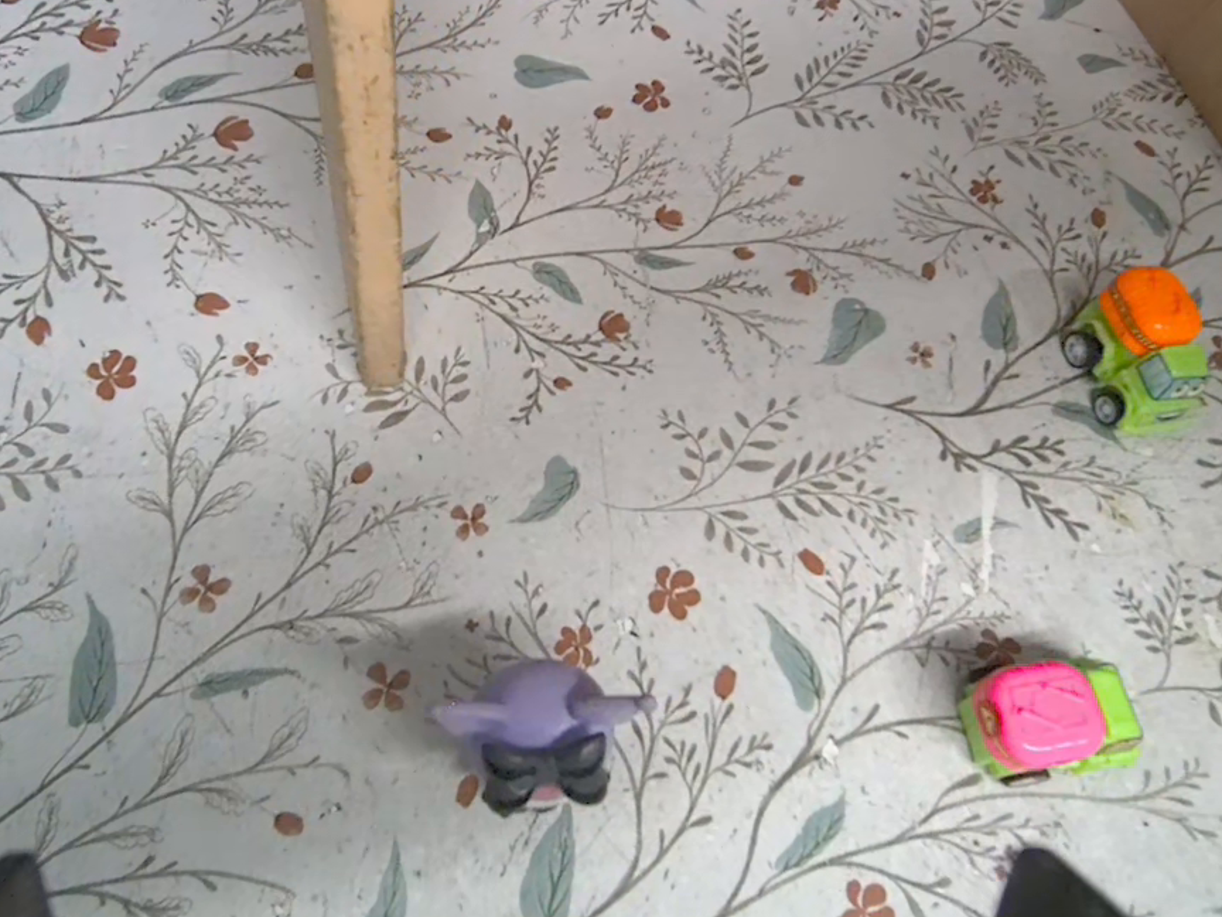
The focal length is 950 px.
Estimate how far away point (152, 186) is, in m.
0.36
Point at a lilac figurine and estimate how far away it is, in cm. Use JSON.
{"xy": [543, 718], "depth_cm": 23.2}
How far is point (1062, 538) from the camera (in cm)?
32.5
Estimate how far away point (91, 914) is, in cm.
24.8
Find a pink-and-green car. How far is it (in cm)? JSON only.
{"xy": [1052, 718], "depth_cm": 26.1}
